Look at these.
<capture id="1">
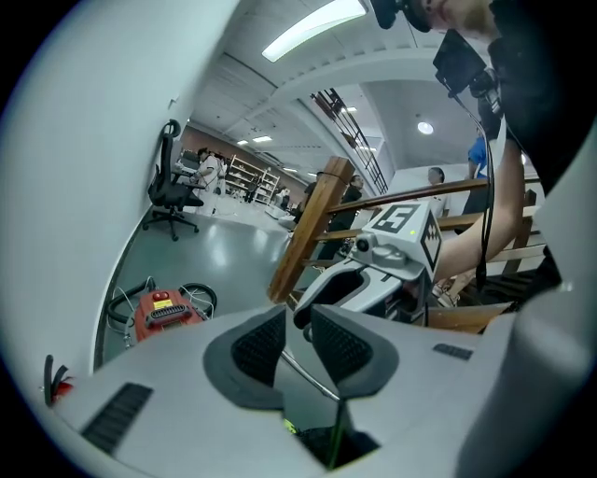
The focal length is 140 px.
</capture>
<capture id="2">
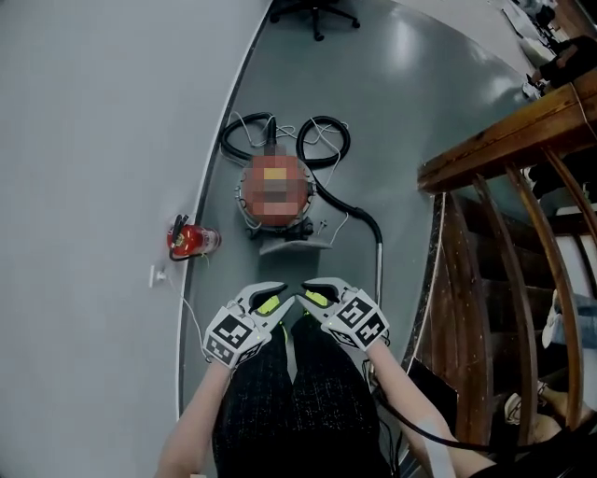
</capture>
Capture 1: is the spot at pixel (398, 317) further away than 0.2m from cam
Nope

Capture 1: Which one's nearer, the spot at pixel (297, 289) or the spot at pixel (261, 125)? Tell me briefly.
Going with the spot at pixel (297, 289).

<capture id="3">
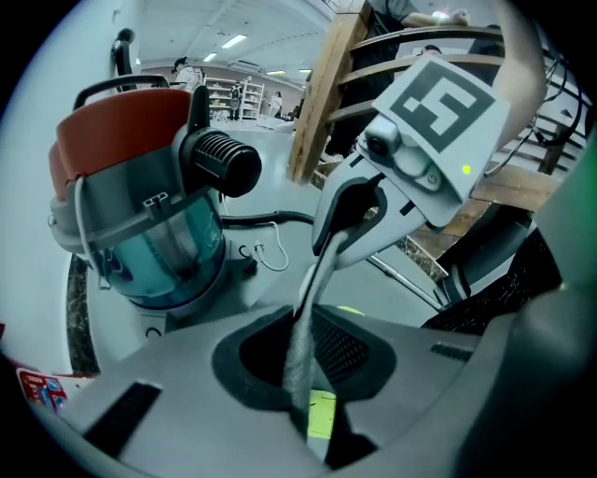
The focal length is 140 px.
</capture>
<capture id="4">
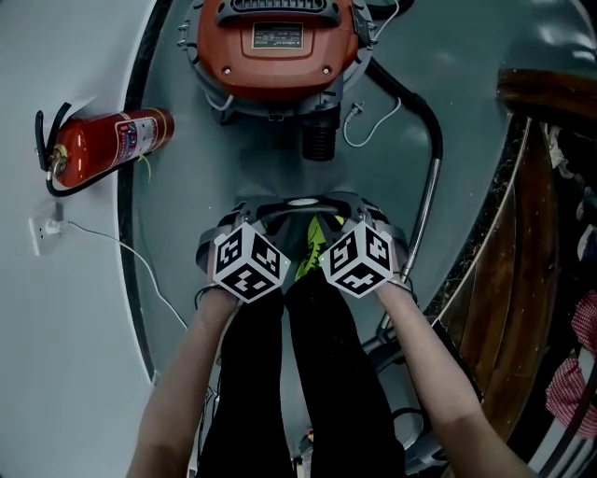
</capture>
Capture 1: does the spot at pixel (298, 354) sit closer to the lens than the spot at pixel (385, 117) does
Yep

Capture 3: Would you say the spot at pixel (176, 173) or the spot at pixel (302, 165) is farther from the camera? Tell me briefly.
The spot at pixel (302, 165).

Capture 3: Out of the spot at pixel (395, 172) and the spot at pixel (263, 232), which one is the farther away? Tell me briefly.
The more distant is the spot at pixel (263, 232).

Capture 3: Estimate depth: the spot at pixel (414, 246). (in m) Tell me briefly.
The spot at pixel (414, 246) sits about 0.69m away.

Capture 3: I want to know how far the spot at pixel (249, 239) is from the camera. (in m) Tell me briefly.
0.52m.

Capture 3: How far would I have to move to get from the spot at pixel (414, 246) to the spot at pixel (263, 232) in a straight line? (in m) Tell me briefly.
Roughly 0.84m in a straight line.

